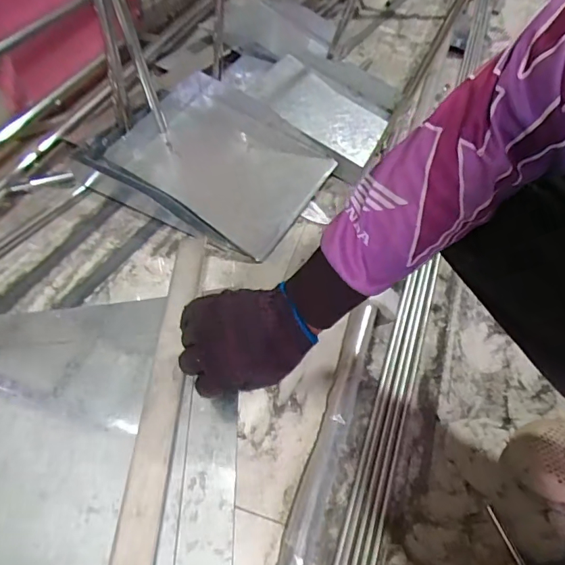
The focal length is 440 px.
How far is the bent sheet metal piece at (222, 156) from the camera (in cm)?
79.0
